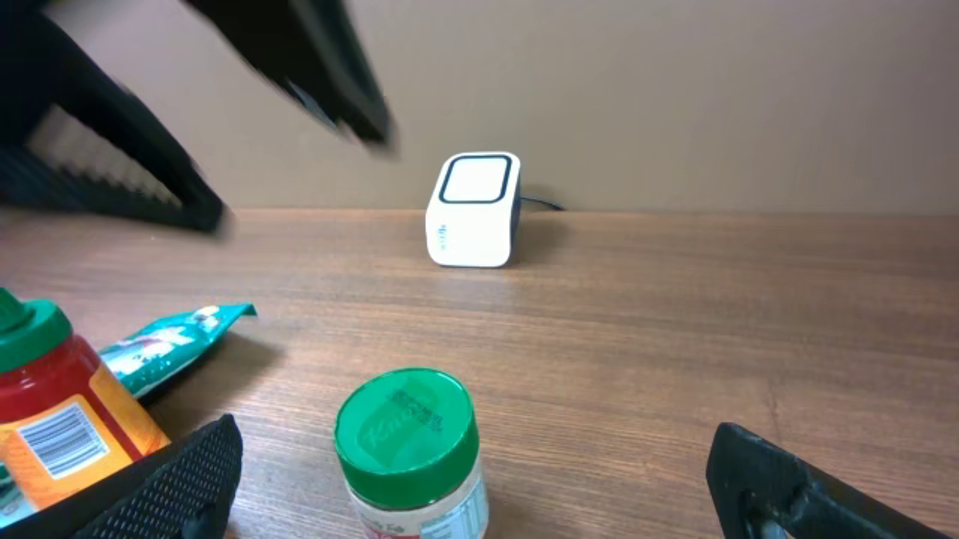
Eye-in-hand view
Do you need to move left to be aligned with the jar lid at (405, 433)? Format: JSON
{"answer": true}

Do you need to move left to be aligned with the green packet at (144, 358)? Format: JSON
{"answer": true}

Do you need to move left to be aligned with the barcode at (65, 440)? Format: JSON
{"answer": true}

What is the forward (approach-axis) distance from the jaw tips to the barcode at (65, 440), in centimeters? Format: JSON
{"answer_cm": 10.1}

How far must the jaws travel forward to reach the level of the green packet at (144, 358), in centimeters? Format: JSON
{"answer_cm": 22.2}

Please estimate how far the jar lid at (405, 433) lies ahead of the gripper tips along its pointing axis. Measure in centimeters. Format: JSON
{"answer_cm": 9.3}

